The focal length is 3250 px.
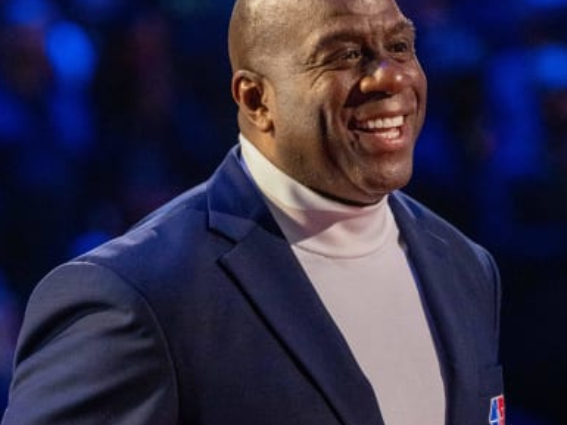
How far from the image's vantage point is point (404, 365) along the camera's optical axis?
12.7 ft

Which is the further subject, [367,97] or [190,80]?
[190,80]

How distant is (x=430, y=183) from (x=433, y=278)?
6.01 meters

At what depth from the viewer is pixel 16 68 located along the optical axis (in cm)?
961

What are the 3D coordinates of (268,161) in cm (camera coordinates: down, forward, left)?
(-6, 389, 2)

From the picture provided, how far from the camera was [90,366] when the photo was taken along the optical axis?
3452mm

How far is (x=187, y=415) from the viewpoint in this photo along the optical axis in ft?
11.5

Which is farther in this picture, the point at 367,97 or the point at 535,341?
the point at 535,341

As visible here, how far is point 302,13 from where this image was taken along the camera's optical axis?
3764mm

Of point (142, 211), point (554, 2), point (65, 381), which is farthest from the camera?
point (554, 2)

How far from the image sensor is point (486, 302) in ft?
13.9

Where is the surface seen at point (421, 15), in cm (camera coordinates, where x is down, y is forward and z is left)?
(-68, 1115, -47)

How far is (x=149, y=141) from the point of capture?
9932 millimetres

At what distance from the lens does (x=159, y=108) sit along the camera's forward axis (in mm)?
9994

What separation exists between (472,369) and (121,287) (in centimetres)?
64

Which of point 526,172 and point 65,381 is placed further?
point 526,172

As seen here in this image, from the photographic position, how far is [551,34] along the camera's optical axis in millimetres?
11433

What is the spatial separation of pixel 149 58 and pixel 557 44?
1.84 meters

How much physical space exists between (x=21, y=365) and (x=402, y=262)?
67 centimetres

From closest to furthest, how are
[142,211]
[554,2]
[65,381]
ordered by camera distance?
[65,381]
[142,211]
[554,2]

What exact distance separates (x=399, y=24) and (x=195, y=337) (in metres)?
0.51

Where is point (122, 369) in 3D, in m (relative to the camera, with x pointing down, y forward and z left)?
(0.17, 3.44, 0.17)

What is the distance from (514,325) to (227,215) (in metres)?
6.07
